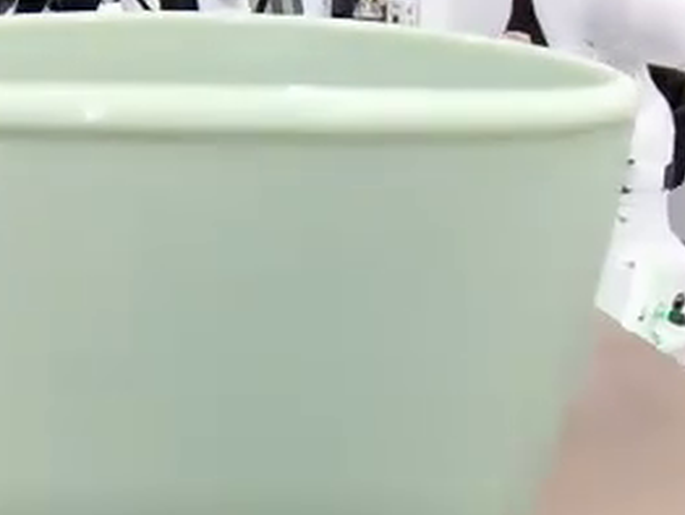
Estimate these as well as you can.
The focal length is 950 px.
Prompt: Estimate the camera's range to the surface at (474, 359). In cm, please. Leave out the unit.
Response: 6.6

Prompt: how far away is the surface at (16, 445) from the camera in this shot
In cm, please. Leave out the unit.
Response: 5.9

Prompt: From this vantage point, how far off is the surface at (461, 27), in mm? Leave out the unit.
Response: 4519

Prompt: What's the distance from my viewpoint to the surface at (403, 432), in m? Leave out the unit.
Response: 0.065

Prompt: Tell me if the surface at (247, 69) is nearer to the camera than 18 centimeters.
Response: yes

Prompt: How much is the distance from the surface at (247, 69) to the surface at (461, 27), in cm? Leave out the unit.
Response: 456.7

